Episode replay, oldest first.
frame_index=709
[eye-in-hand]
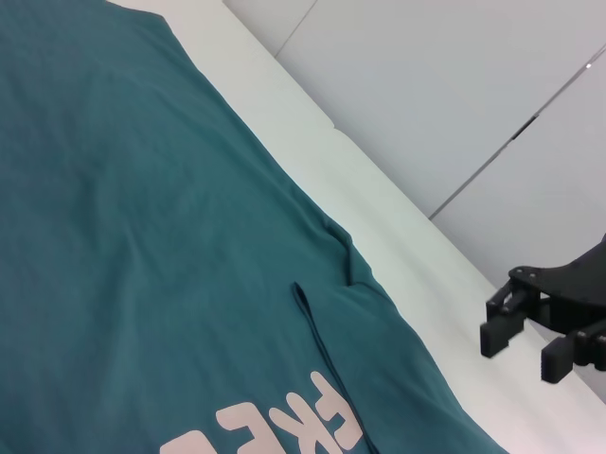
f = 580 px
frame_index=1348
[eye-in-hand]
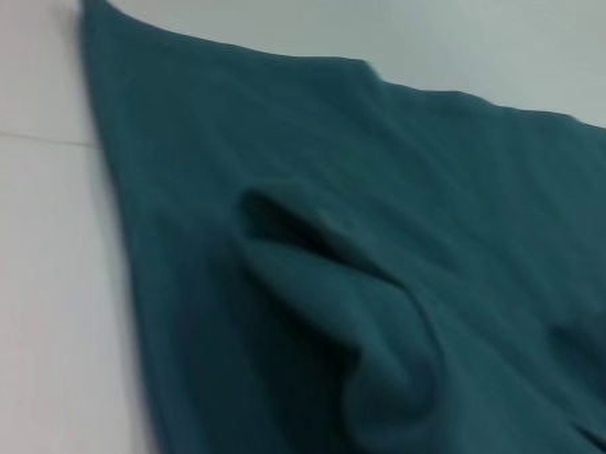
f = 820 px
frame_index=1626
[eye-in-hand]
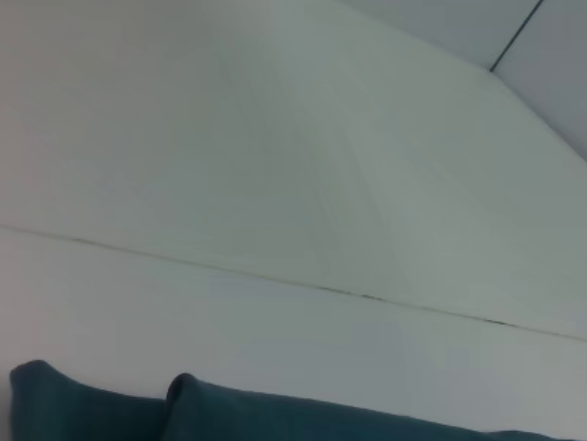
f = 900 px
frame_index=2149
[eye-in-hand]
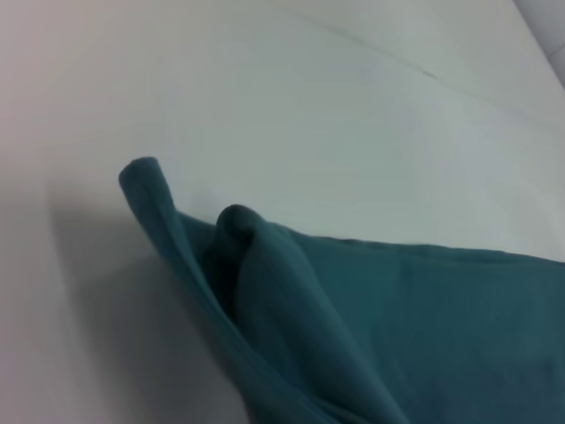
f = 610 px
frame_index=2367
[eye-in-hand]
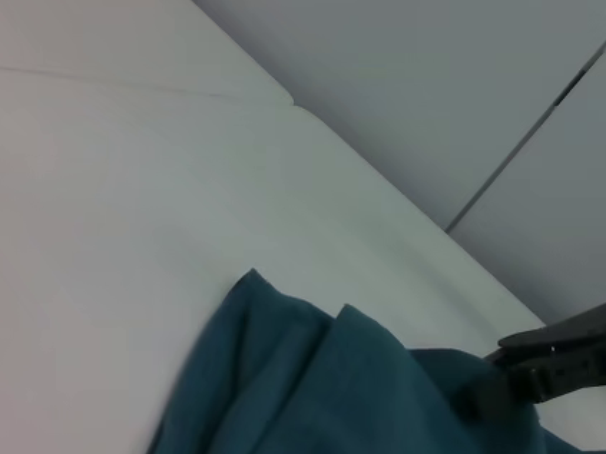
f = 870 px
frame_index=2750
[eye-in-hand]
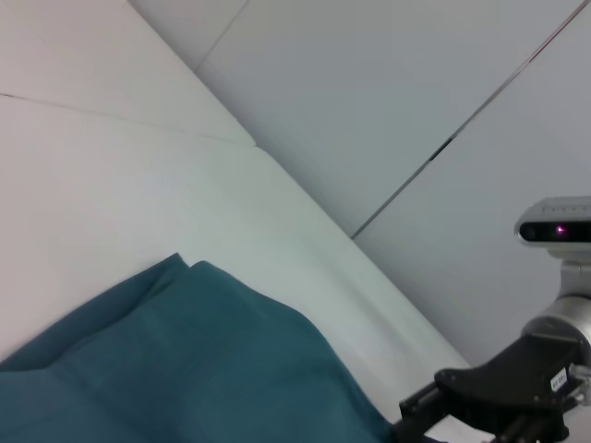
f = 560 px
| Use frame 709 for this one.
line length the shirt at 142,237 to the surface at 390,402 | 20 cm |
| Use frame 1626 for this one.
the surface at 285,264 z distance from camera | 49 cm |
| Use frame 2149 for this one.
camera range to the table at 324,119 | 43 cm |
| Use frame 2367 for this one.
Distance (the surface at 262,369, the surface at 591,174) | 51 cm |
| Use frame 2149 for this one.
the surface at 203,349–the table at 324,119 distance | 22 cm |
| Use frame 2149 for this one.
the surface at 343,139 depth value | 44 cm |
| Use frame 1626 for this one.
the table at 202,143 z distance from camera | 55 cm |
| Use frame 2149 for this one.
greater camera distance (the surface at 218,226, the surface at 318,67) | the surface at 318,67 |
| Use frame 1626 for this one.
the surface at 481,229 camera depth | 70 cm |
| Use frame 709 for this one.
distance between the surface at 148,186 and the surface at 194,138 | 12 cm |
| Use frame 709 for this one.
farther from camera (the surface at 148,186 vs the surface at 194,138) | the surface at 194,138 |
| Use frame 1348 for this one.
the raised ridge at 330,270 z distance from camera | 30 cm |
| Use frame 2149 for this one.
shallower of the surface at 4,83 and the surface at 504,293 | the surface at 4,83 |
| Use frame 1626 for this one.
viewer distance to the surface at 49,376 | 30 cm |
